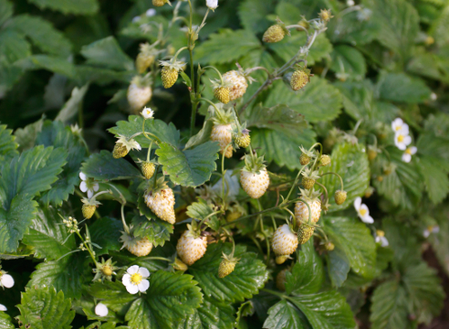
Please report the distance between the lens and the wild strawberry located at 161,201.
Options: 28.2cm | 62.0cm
28.2cm
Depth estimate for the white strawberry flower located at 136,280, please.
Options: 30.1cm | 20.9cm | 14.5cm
30.1cm
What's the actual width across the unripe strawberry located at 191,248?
1.5cm
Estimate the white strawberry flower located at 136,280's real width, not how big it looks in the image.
1.4cm
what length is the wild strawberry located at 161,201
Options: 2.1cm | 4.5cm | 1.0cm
2.1cm
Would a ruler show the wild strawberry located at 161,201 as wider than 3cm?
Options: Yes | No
No
